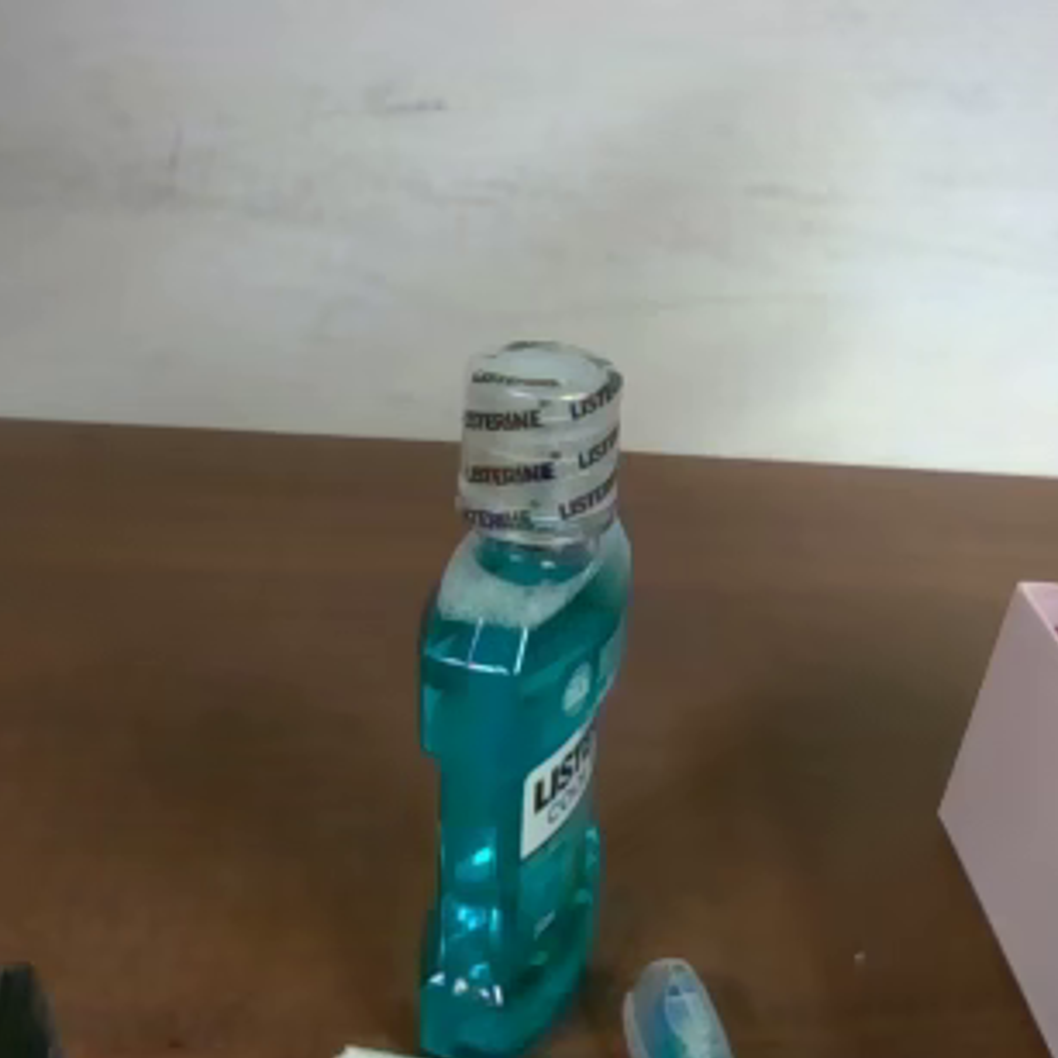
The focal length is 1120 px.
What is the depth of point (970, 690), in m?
0.457
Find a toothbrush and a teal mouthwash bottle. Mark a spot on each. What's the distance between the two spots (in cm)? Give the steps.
Toothbrush: pixel (670, 1028), depth ~ 27.6 cm
Teal mouthwash bottle: pixel (532, 587), depth ~ 22.4 cm
Gap in the image plane ~ 11.1 cm
Depth gap = 27.6 - 22.4 = 5.2 cm
Total distance = sqrt(gap in the image plane**2 + depth gap**2) = sqrt(11.1**2 + 5.2**2) = 12.3 cm
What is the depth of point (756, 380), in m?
0.616
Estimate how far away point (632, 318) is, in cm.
59.3
